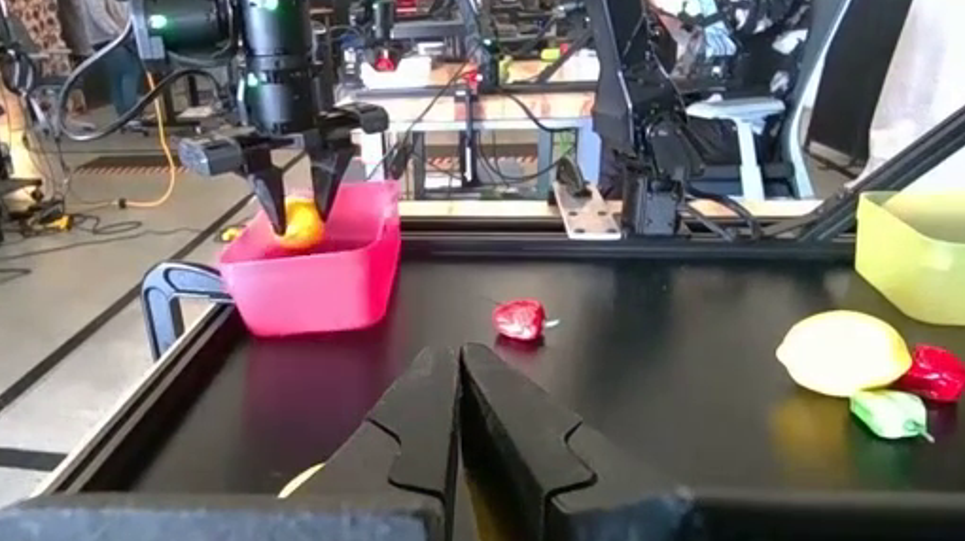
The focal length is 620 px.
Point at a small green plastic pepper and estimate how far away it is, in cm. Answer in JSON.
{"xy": [890, 411], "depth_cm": 34.1}
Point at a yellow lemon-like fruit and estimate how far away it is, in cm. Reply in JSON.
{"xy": [844, 354], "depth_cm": 36.8}
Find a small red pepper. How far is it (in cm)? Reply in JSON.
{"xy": [937, 377], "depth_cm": 36.5}
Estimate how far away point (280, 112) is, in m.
0.489
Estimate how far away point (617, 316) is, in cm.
48.8
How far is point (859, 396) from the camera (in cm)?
35.8
